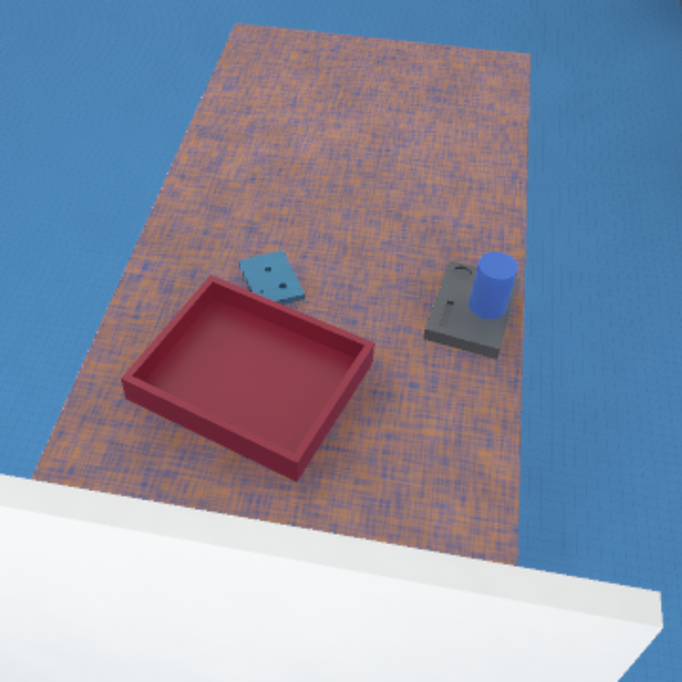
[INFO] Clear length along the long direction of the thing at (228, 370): 8.0 inches
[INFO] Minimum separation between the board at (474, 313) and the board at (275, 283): 6.0 inches
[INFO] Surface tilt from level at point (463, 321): 1 deg
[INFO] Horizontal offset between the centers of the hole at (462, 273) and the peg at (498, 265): 2.3 inches
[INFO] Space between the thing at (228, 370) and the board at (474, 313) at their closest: 2.9 inches
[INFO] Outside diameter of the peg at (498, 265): 1.8 inches
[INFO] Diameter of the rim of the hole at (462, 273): 1.0 inches
